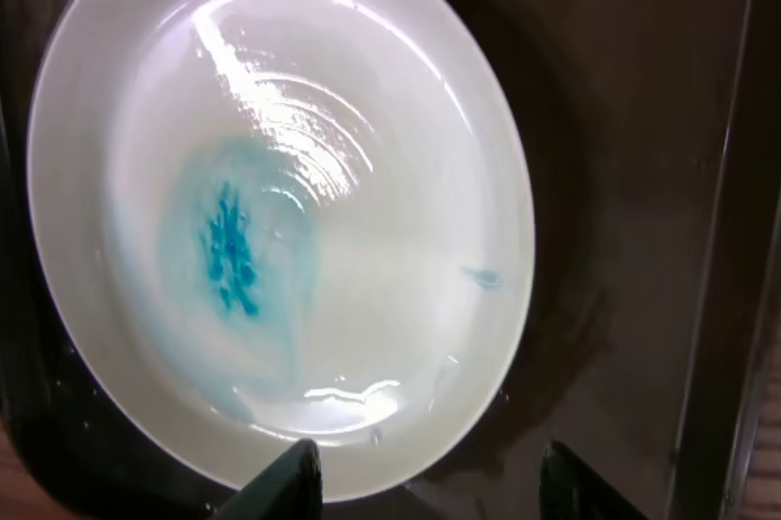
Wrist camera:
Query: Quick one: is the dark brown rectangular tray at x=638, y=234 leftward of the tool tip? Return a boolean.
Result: false
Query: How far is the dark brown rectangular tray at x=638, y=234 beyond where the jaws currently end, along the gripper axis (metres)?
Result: approximately 0.063 metres
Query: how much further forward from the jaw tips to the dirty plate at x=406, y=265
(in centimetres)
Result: approximately 7.9 centimetres
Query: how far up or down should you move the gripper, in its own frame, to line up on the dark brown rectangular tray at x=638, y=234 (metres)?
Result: up: 0.023 metres
